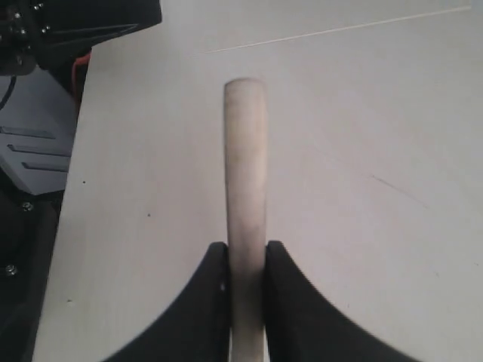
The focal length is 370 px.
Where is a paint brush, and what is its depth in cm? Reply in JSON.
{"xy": [247, 161], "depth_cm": 8.9}
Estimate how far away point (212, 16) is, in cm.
75.1
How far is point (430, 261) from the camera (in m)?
0.328
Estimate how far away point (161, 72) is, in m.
0.606
